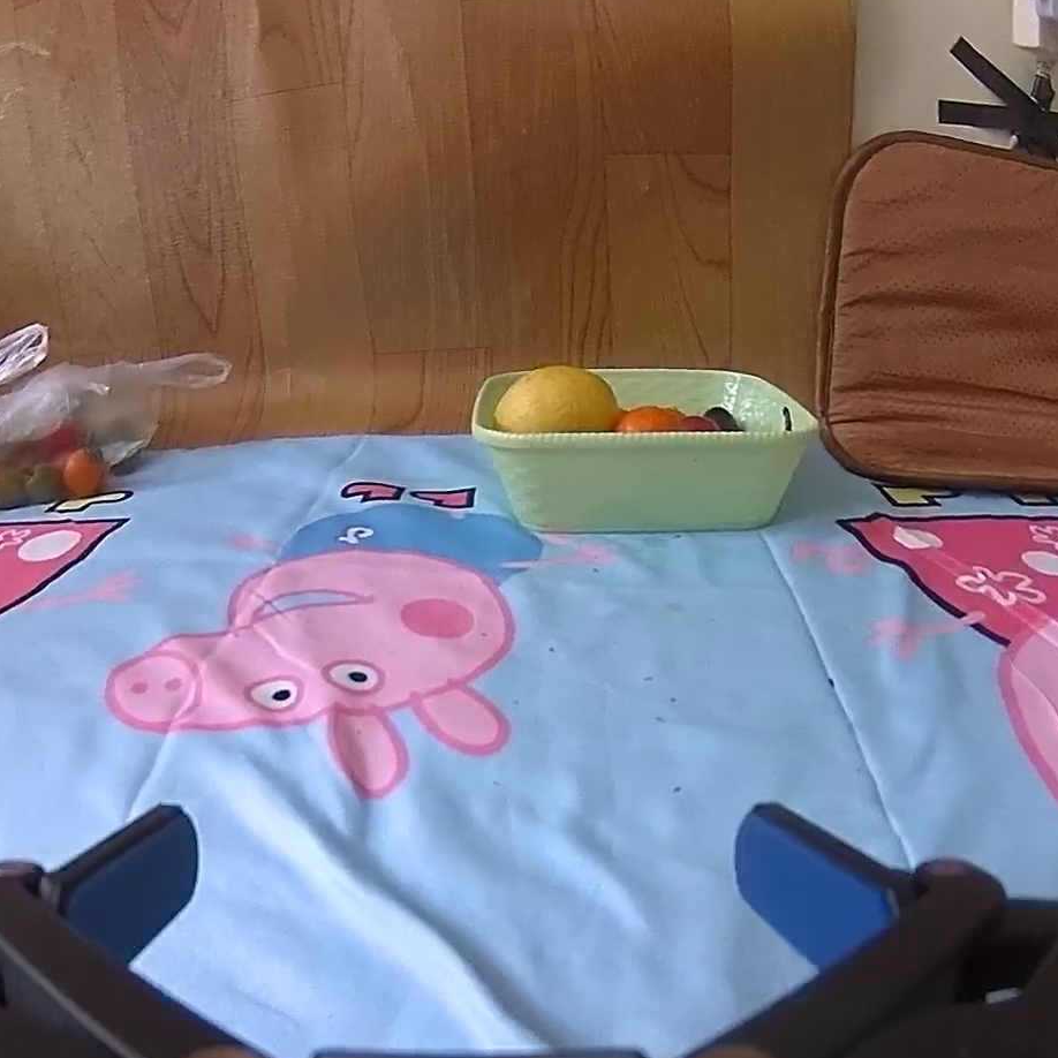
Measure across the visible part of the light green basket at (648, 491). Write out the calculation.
True span ≈ 13.1 cm
Edges: (486, 451), (805, 451)
Apparent span = 805 - 486 = 319 px
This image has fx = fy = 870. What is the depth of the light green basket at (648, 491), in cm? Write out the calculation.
Depth = focal length * true span / apparent span = 870 * 13.1 / 319 = 35.7 cm
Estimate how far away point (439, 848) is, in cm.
20.8
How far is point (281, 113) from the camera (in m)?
0.446
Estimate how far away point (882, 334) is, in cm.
47.7
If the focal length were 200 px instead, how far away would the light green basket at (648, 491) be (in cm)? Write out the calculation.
Depth = focal length * true span / apparent span = 200 * 13.1 / 319 = 8.2 cm
